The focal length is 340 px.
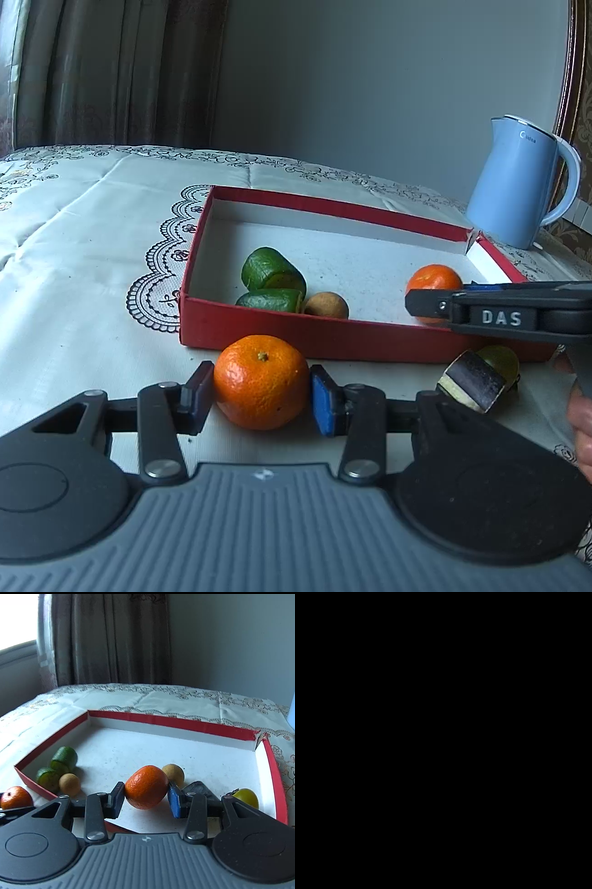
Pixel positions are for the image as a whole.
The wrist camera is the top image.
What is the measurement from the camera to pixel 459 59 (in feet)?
2.930

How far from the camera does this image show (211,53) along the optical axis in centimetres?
102.0

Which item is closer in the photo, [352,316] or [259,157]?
[352,316]

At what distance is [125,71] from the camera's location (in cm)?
66.5

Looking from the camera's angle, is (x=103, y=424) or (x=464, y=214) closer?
(x=103, y=424)

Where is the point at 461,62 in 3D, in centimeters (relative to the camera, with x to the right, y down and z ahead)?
(62.0, -82.0, 89.7)

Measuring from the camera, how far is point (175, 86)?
96.8 cm

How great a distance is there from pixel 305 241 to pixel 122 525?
29.5 centimetres

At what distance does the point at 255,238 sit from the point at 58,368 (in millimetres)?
205

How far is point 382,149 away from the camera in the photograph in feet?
3.733

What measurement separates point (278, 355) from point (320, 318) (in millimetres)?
41

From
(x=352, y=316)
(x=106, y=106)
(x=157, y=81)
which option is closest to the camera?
(x=352, y=316)

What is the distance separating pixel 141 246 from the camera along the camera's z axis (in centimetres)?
25.8

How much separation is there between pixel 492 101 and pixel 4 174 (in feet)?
4.576

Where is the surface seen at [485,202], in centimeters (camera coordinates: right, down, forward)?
(35.3, -16.8, 54.3)

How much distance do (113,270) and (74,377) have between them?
0.103 m

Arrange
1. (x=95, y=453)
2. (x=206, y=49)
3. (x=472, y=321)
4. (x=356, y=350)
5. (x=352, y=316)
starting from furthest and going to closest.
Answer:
(x=206, y=49) → (x=352, y=316) → (x=356, y=350) → (x=472, y=321) → (x=95, y=453)

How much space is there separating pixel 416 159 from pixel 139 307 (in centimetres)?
119.2

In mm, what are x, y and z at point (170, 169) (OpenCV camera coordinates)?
(-178, -182, 438)

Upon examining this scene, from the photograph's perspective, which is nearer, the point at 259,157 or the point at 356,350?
the point at 356,350

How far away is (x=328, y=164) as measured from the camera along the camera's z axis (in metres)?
1.202

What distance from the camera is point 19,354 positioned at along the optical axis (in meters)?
0.139

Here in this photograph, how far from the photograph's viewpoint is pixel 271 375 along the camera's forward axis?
0.131 meters
